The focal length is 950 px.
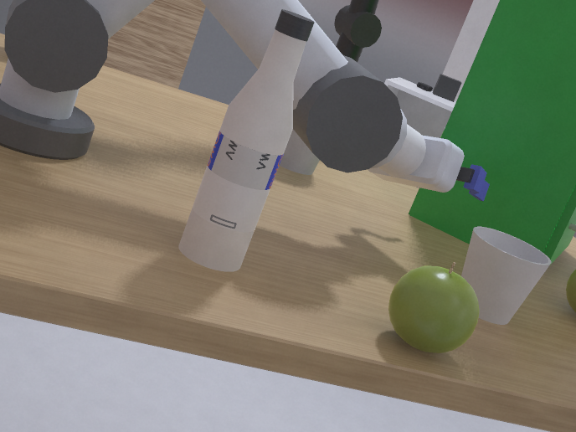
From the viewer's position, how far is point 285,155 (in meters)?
1.276

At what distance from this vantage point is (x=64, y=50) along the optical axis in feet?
3.045

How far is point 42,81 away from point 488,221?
0.608 m

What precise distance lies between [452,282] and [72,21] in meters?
0.440

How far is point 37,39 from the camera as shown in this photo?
3.014 ft

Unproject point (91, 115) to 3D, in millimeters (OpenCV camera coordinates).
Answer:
(-243, -125, 1176)

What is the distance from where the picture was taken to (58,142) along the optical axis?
0.956 meters

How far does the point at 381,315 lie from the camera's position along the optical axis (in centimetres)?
88.8

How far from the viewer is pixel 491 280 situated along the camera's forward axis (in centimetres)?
96.7

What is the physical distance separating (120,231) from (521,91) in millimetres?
598

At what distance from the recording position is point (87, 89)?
1.292 m

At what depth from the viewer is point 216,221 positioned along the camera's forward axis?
829 mm

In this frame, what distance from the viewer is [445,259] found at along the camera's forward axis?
1149 millimetres

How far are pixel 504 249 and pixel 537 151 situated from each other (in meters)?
0.226

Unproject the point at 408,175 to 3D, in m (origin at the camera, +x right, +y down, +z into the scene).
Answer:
(0.134, -0.045, 1.060)

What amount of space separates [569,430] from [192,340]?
0.364m

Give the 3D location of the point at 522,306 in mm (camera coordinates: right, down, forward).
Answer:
(268, 103, 1081)

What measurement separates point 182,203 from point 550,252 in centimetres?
51.6
